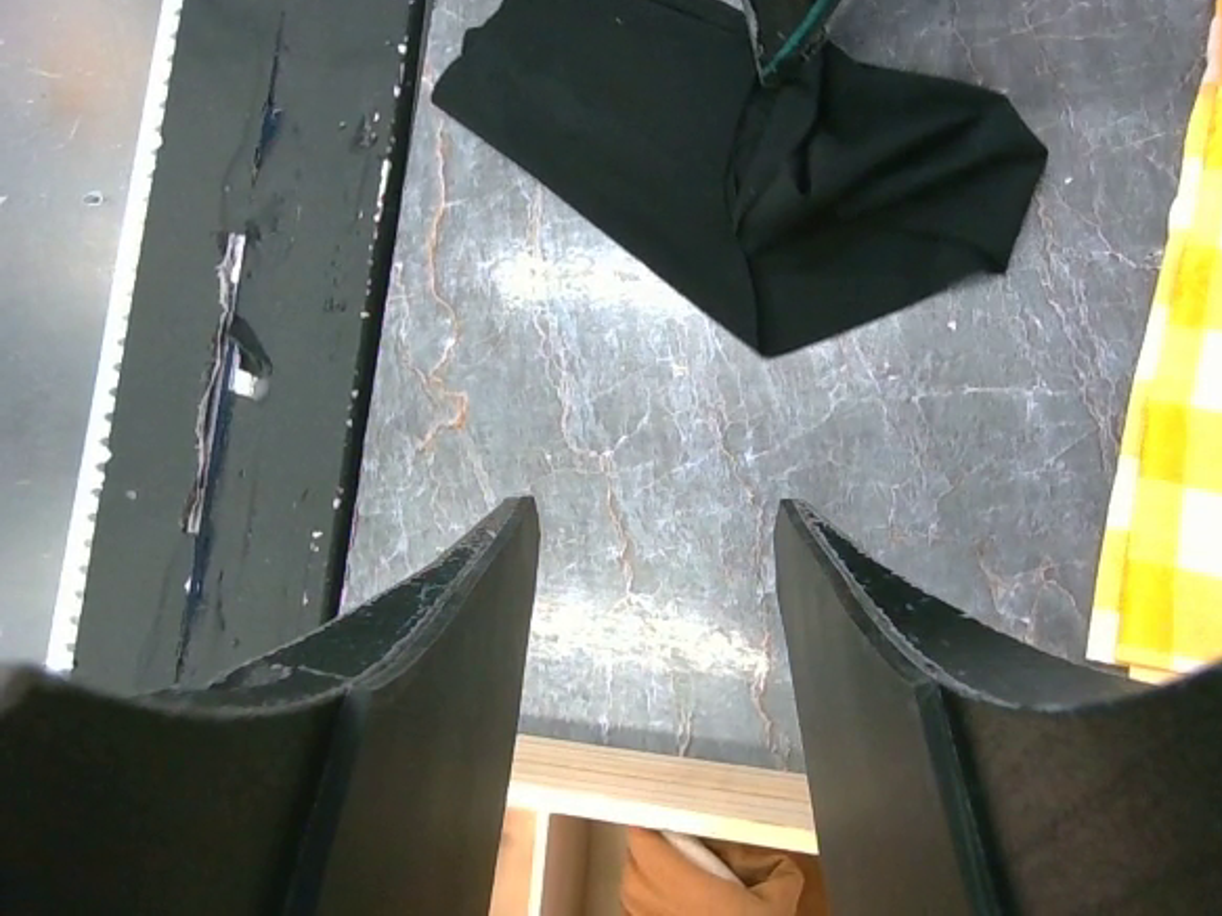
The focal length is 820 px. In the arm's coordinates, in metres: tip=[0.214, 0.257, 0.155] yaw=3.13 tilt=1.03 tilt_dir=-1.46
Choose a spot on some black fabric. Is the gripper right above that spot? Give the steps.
Black fabric: at (808, 204)
Spot straight below the gripper: (738, 535)
Gap right in the image ≈ 0.028 m
Gap up in the image ≈ 0.116 m
Image right, in the arm's axes = (cos(yaw), sin(yaw)) = (cos(3.13), sin(3.13)) = (-1.000, 0.012)
Image up, in the arm's axes = (-sin(yaw), cos(yaw)) = (-0.012, -1.000)
Move = gap right × image right + gap up × image up = 0.028 × (-1.000, 0.012) + 0.116 × (-0.012, -1.000) = (-0.029, -0.116) m
New position = tip + move = (0.214, 0.257) + (-0.029, -0.116) = (0.185, 0.141) m
Length of the move = √((-0.029)² + (-0.116)²) = 0.120 m
Lined up (within 0.02 m)? 0.120 ≥ 0.02, so no
